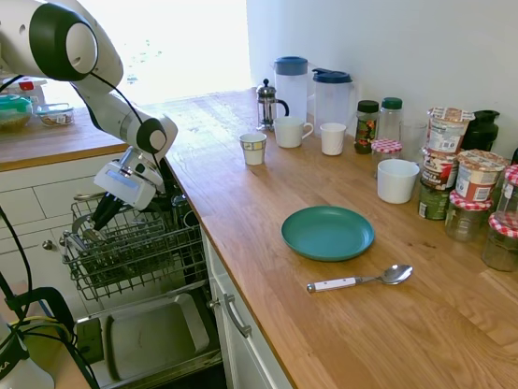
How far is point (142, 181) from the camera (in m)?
0.925
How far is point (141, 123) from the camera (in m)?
0.875
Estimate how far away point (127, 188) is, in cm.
94.6
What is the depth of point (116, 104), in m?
0.890
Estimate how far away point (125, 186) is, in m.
0.952
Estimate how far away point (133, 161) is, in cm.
94.8
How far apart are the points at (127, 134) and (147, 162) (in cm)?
10.3
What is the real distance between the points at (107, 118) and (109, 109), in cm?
2.1
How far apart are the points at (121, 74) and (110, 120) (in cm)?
20.9
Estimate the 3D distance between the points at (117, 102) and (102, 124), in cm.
6.7
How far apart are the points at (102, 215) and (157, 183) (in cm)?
16.3
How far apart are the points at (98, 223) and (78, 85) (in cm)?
38.6
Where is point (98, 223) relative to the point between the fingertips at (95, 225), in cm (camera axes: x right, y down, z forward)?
1.4, -0.7, -1.2
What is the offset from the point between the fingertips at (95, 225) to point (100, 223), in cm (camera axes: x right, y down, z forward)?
1.7, -0.7, -0.8
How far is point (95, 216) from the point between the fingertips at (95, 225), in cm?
2.5
